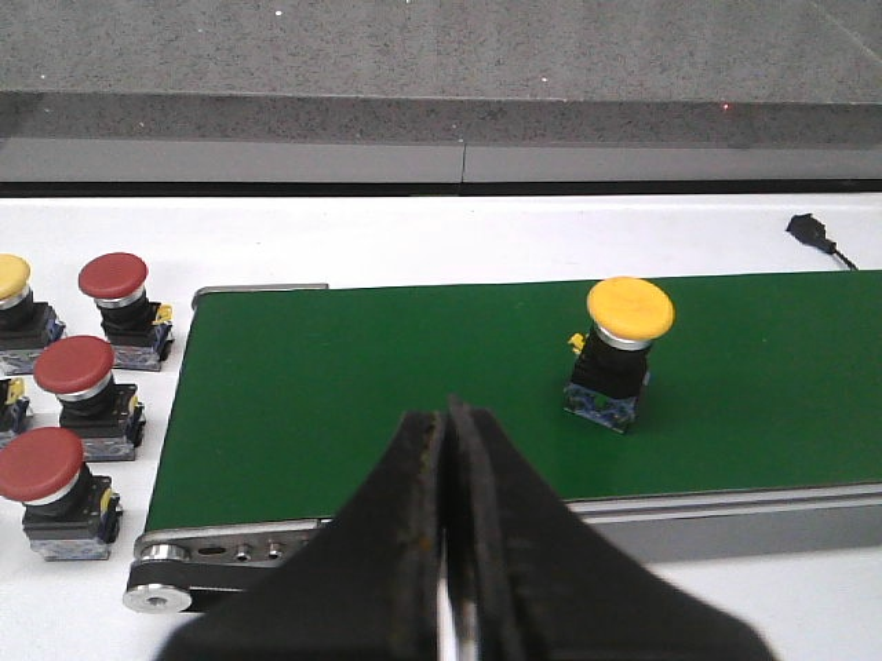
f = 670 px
Query: Moving the red button seen at 42,462 toward the yellow button seen at 629,306: up or down, as seen in the picture?
[A] up [B] down
Result: [A] up
Query: what sideways direction should the red button seen at 42,462 move in to be centred in the image horizontally?
[A] right [B] left
Result: [A] right
Query: With the yellow button seen at 629,306 as the reference, is the red button seen at 42,462 to its left or right in the image?
[A] right [B] left
Result: [B] left
Query: width of the yellow button seen at 629,306 less than 2 centimetres?
[A] No [B] Yes
Result: [A] No
